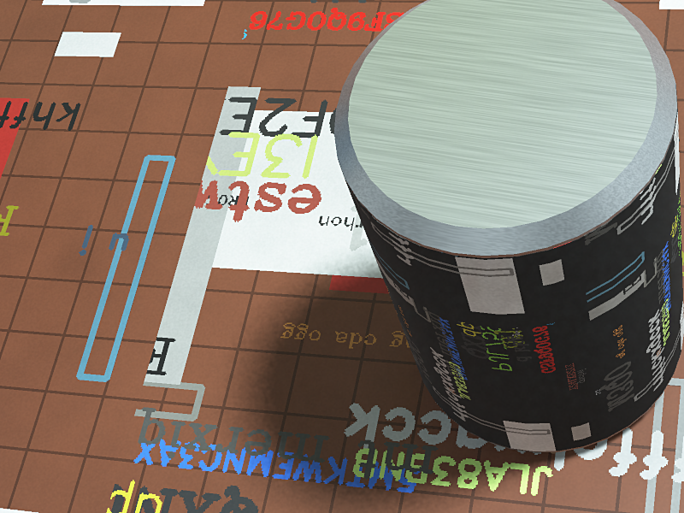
Compare the depth of the can at x=523, y=210 and the spot at x=681, y=340. Which is farther? Reply in plain English.
Depth comparison of the can at x=523, y=210 and the spot at x=681, y=340: the farther is the spot at x=681, y=340.

Camera-to-spot at x=453, y=4 range? No need to be exact. Reply in plain English.
From where the picture was taken, the spot at x=453, y=4 is about 32 cm away.

Say the depth of the spot at x=477, y=52. No need to be exact. Reply in plain English.
The spot at x=477, y=52 sits 31 cm from the camera.

how far is it the spot at x=477, y=52 to the can at x=523, y=210
No need to be exact. Reply in plain English.
Going straight from the spot at x=477, y=52 to the can at x=523, y=210 covers 4 cm.

Checking: how far is the spot at x=664, y=305 from my camera right now? No need to be exact. Reply in plain English.
In this image, the depth of the spot at x=664, y=305 is roughly 34 cm.

